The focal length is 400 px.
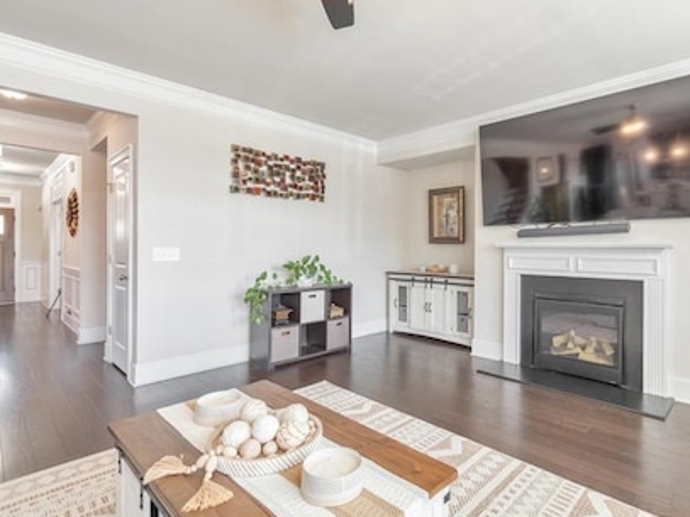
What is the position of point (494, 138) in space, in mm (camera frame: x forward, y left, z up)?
(3896, -1560, 1251)

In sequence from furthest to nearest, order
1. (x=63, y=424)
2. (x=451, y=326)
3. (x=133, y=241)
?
(x=451, y=326)
(x=133, y=241)
(x=63, y=424)

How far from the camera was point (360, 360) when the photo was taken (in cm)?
426

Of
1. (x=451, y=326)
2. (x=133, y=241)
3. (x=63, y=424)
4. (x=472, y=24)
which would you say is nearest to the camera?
(x=472, y=24)

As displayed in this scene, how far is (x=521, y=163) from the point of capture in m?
3.67

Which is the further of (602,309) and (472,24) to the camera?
(602,309)

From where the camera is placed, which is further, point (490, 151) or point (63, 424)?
point (490, 151)

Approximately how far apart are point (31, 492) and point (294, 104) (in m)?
3.39

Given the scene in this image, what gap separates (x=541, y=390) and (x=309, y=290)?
2.42m

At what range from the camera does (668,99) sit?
2.71 meters

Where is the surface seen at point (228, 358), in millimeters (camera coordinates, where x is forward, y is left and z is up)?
(4267, 1101, -962)

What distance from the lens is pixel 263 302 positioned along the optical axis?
4.22m

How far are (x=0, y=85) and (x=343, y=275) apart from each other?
11.3 ft

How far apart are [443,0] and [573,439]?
275 centimetres

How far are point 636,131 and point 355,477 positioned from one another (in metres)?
3.31

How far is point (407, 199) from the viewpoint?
19.0 feet

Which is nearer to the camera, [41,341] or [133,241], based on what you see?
[133,241]

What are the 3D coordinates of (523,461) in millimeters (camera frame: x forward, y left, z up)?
(2196, -1001, -1115)

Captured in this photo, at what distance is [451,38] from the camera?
2.59m

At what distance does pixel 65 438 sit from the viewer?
9.25ft

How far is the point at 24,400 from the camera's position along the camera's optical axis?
3459 millimetres

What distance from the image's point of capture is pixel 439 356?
4282mm

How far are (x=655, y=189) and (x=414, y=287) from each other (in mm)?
2917
